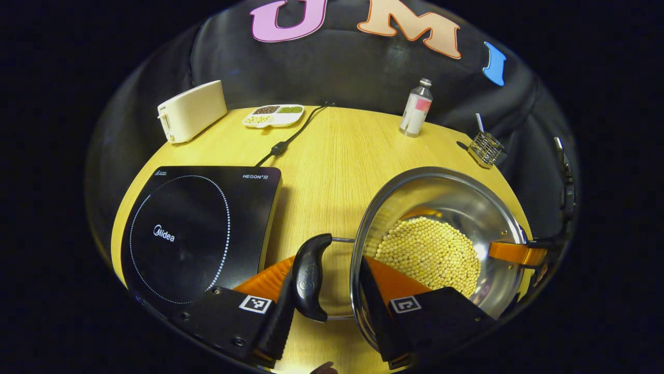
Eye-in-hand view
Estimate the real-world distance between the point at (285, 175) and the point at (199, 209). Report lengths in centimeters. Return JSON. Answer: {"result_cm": 14.7}
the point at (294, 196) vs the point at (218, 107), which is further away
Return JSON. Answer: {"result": "point at (218, 107)"}
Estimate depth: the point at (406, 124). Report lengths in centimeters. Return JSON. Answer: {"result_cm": 35.9}
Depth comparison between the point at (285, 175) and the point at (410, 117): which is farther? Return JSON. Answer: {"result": "point at (410, 117)"}
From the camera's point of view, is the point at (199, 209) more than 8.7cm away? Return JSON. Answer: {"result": true}
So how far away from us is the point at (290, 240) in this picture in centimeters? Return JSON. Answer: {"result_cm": 18.4}
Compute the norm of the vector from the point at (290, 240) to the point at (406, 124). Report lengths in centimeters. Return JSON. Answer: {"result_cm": 39.1}
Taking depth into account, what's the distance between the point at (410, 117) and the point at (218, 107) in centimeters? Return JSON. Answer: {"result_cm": 56.7}
